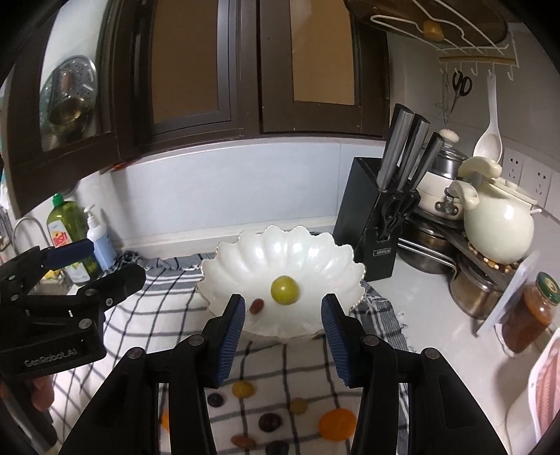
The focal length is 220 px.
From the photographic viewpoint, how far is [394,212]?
30.8 cm

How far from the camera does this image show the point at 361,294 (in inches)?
11.68

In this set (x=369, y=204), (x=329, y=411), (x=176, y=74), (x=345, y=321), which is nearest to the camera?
(x=345, y=321)

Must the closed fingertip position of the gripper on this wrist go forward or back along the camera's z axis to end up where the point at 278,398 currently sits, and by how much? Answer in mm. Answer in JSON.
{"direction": "forward", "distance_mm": 94}

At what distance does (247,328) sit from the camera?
31.0 cm

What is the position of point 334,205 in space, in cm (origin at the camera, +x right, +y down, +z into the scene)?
(12.7, -8.7, 52.2)

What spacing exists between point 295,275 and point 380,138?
440mm

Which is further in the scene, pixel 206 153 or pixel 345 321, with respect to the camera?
pixel 206 153

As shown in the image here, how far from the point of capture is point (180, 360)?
6.3 centimetres

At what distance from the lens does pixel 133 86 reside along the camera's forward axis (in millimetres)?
364

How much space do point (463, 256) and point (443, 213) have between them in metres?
0.096

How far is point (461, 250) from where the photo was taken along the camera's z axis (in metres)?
0.288

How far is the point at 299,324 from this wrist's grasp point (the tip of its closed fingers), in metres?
0.215

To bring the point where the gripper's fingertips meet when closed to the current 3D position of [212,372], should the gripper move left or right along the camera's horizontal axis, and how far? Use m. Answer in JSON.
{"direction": "left", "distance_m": 0.026}

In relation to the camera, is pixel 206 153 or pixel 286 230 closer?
pixel 206 153

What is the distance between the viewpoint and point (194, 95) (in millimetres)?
447

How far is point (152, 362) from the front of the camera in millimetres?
63

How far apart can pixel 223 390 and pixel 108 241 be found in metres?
0.447

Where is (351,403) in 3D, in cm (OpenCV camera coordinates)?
(8.8, 20.8, 20.9)

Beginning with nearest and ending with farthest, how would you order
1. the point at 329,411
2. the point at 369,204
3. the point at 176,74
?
the point at 329,411 < the point at 369,204 < the point at 176,74

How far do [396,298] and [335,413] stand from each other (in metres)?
0.257

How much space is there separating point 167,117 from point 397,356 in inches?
26.02

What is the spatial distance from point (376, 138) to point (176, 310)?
0.630 meters

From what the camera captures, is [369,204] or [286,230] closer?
[369,204]

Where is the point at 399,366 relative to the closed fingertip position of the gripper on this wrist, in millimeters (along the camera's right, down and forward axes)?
(41, 9, -70)

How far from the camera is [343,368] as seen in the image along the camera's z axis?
6.6 cm

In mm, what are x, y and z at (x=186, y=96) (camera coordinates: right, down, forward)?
(-261, -389, 444)
